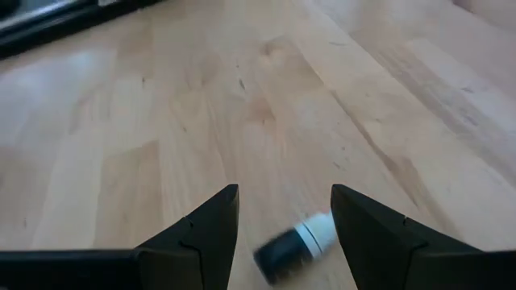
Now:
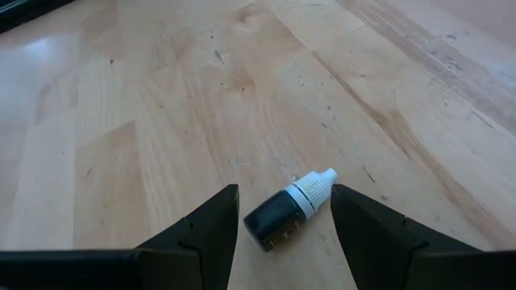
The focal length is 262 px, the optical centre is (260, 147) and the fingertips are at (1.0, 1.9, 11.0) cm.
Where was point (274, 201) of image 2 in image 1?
[283, 238]
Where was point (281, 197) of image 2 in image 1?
[290, 235]
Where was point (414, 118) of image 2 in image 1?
[425, 167]
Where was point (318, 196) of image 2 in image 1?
[325, 238]
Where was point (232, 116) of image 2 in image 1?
[250, 146]
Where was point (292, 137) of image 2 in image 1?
[305, 174]
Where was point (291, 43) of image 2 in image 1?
[311, 80]
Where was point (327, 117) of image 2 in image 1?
[341, 157]
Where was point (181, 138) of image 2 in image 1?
[200, 162]
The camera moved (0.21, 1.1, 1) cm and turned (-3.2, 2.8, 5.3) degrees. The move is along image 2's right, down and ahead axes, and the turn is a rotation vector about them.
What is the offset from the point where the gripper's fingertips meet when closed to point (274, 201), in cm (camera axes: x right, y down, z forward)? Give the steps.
In image 1: (283, 238)
Lens distortion: small
With the camera's turn undone = (283, 238) rotated by (3.2, -2.8, -5.3) degrees = (277, 220)
Parallax in y = 220 − 201 = 19 px
Pixels from centre = 220 − 147 = 73 px
Depth = (focal length × move down − pixels from centre × move ahead) / parallax = (262 × 1.1 − 73 × 1) / 19 = (288.2 − 73) / 19 = 215.2 / 19 = 11.3 cm
Right of the camera = (x − centre x) × depth / focal length = (274 − 260) × 11.3 / 262 = 0.6 cm
Down from the camera = (y − centre y) × depth / focal length = (201 − 147) × 11.3 / 262 = 2.3 cm
Offset = (right, down, depth) − fingertips = (0.6, 2.3, 11.3) − (1.0, 1.9, 11.0) = (-0.4, 0.4, 0.3) cm
Between the fingers? yes
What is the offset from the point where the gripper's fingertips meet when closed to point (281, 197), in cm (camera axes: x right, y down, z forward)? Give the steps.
In image 1: (290, 235)
Lens distortion: small
With the camera's turn undone = (290, 235) rotated by (3.2, -2.8, -5.3) degrees = (284, 216)
Parallax in y = 216 − 197 = 19 px
Pixels from centre = 216 − 147 = 69 px
Depth = (focal length × move down − pixels from centre × move ahead) / parallax = (262 × 1.1 − 69 × 1) / 19 = (288.2 − 69) / 19 = 219.2 / 19 = 11.5 cm
Right of the camera = (x − centre x) × depth / focal length = (281 − 260) × 11.5 / 262 = 0.9 cm
Down from the camera = (y − centre y) × depth / focal length = (197 − 147) × 11.5 / 262 = 2.2 cm
Offset = (right, down, depth) − fingertips = (0.9, 2.2, 11.5) − (1.0, 1.9, 11.0) = (-0.1, 0.3, 0.5) cm
Between the fingers? yes
